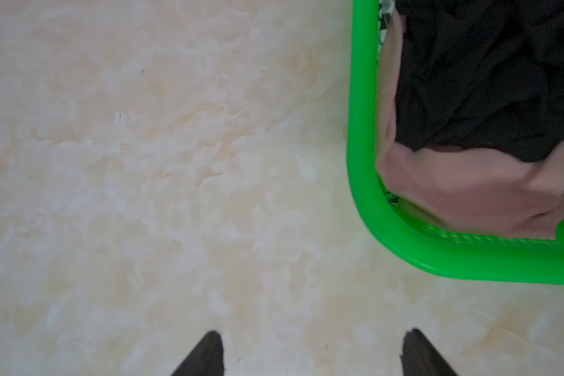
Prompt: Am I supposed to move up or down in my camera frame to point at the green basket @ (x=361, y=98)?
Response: up

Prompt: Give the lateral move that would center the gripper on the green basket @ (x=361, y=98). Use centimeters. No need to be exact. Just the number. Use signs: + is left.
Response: -3

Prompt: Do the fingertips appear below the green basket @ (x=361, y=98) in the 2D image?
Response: yes

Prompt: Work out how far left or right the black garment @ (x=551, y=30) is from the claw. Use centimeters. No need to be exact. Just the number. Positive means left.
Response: -14

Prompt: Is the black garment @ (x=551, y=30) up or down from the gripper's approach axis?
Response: up

